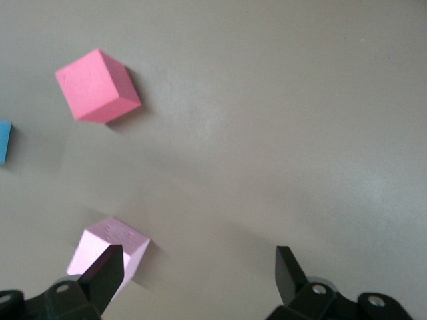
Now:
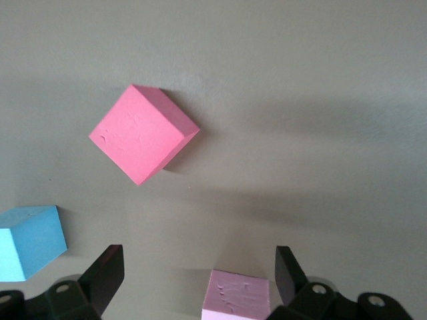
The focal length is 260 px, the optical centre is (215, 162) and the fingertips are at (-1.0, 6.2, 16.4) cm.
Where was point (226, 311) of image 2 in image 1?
[103, 237]
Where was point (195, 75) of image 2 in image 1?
[152, 65]
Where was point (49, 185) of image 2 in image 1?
[13, 105]
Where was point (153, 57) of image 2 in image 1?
[128, 42]
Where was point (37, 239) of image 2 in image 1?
out of view
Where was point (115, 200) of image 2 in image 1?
[59, 135]
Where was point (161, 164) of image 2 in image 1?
[100, 112]
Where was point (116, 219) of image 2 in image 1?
[54, 150]
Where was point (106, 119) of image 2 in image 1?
[71, 65]
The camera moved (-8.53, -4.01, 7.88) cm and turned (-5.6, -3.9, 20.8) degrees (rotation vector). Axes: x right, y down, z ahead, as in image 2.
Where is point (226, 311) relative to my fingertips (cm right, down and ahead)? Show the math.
Same point in image 1: (103, 237)
Lens distortion: small
With the camera's turn undone = (103, 237) rotated by (5.6, 3.9, -20.8) degrees = (153, 239)
Parallax in x = 153 - 226 = -73 px
Pixels from centre = 153 - 215 = -62 px
Depth = (focal length × move right - pixels from centre × move ahead) / parallax = (260 × (-8.53) - (-62) × 7.88) / (-73) = (-2217.8 - (-488.56)) / (-73) = -1729.24 / (-73) = 23.7 cm
Right of the camera = (x - centre x) × depth / focal length = (226 - 215) × 23.7 / 260 = 1.0 cm
Down from the camera = (y - centre y) × depth / focal length = (311 - 162) × 23.7 / 260 = 13.6 cm
Offset = (right, down, depth) - fingertips = (1.0, 13.6, 23.7) - (-1.0, 6.2, 16.4) = (2.0, 7.4, 7.3) cm
Between the fingers? no
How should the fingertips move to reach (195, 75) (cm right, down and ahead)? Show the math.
Same point in image 1: (152, 65)
Lens distortion: small
With the camera's turn undone = (152, 65) rotated by (5.6, 3.9, -20.8) degrees = (133, 64)
Parallax in x = 133 - 195 = -62 px
Pixels from centre = 133 - 215 = -82 px
Depth = (focal length × move right - pixels from centre × move ahead) / parallax = (260 × (-8.53) - (-82) × 7.88) / (-62) = (-2217.8 - (-646.16)) / (-62) = -1571.64 / (-62) = 25.3 cm
Right of the camera = (x - centre x) × depth / focal length = (195 - 215) × 25.3 / 260 = -1.9 cm
Down from the camera = (y - centre y) × depth / focal length = (75 - 162) × 25.3 / 260 = -8.5 cm
Offset = (right, down, depth) - fingertips = (-1.9, -8.5, 25.3) - (-1.0, 6.2, 16.4) = (-0.9, -14.7, 8.9) cm
Between the fingers? no
